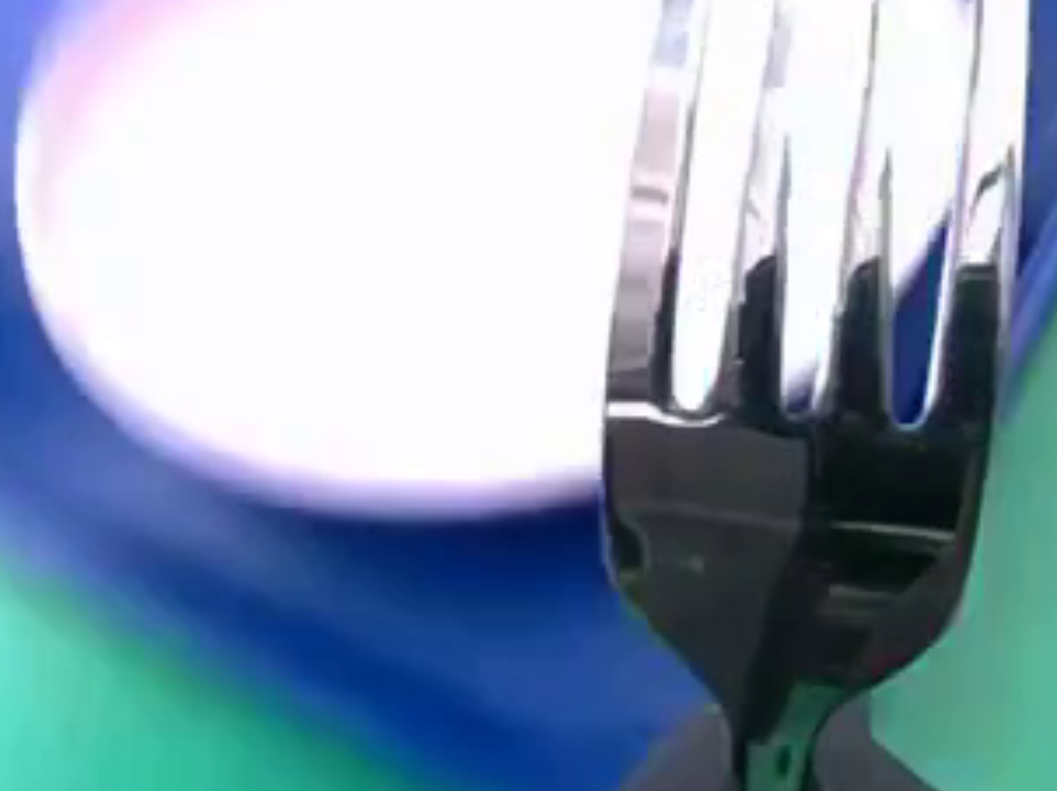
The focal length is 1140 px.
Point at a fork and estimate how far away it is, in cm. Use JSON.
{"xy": [792, 512], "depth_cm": 8.2}
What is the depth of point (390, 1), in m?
0.34
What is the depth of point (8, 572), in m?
0.27
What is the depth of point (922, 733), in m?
0.24
